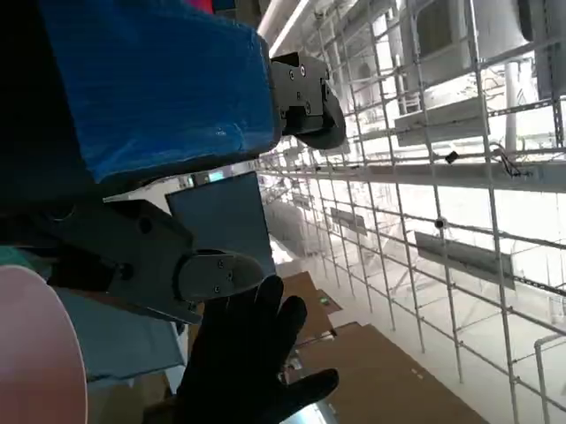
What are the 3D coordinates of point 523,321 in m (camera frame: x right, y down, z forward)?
(1.824, 0.815, 2.595)

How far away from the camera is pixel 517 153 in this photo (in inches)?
89.56

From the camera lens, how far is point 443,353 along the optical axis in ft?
10.57

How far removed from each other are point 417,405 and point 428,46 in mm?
2895

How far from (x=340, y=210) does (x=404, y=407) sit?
2661 mm

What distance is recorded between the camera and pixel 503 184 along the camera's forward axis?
90.65 inches

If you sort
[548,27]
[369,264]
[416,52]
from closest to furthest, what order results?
[548,27], [416,52], [369,264]

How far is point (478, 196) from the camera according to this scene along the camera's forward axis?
2.72 m

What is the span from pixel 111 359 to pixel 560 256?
105.12 inches

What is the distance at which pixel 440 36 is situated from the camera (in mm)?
2645

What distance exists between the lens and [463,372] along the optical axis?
2983 mm

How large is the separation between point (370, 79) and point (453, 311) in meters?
2.40

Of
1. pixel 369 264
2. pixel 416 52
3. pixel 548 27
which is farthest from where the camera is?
pixel 369 264

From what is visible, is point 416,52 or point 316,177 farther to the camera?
point 316,177

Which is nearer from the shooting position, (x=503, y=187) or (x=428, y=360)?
(x=503, y=187)

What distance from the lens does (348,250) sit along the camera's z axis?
4.91 meters

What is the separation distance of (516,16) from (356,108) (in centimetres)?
187.3

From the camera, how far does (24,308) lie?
287mm

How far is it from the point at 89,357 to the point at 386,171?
3234mm

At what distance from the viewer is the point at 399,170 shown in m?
3.45

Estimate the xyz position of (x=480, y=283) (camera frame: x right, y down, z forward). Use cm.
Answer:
(169.2, 59.3, 292.9)

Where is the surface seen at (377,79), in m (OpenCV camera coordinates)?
(0.948, -1.347, 3.433)

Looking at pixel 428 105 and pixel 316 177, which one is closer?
pixel 428 105
